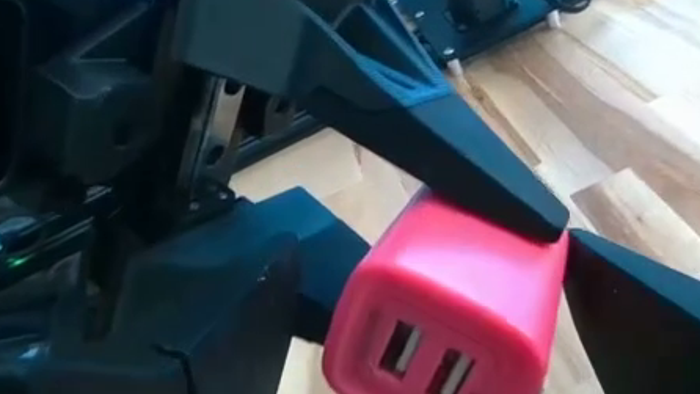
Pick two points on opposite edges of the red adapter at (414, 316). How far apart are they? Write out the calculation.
Actual size ≈ 3.3 cm
Edges: (342, 295), (549, 355)
Apparent size = √((549 − 342)² + (355 − 295)²) = 216 px
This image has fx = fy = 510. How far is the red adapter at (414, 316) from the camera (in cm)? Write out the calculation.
Depth = focal length × actual size / apparent size = 510 × 3.3 / 216 = 7.8 cm
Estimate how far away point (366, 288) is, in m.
0.08
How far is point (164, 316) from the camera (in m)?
0.07
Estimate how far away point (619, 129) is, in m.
0.37
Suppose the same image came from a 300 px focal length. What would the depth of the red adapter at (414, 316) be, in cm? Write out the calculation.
Depth = focal length × actual size / apparent size = 300 × 3.3 / 216 = 4.6 cm
